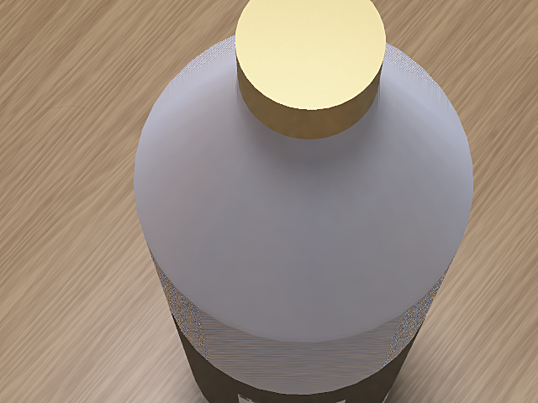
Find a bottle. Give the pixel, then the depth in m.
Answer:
[302,204], 0.275 m

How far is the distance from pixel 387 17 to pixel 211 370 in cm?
25.4

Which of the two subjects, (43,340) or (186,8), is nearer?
(43,340)

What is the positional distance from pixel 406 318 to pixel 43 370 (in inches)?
10.13

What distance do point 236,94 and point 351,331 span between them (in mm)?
73

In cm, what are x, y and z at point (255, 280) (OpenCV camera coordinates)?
(-0.3, 1.9, 29.5)

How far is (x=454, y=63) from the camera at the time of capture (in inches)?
23.05

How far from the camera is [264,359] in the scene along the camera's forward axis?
0.34m

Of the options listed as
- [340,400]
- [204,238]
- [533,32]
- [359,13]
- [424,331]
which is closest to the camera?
[359,13]

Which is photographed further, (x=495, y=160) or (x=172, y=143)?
(x=495, y=160)

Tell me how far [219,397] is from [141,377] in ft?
0.34

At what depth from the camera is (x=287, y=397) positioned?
1.266 ft

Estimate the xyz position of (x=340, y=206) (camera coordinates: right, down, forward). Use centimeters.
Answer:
(1.6, 0.1, 27.7)

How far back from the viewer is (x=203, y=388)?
46.6 cm

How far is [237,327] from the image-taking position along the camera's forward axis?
12.13 inches

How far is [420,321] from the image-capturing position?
0.36 m

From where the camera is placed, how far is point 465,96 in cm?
58.0

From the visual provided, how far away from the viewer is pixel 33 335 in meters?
0.55
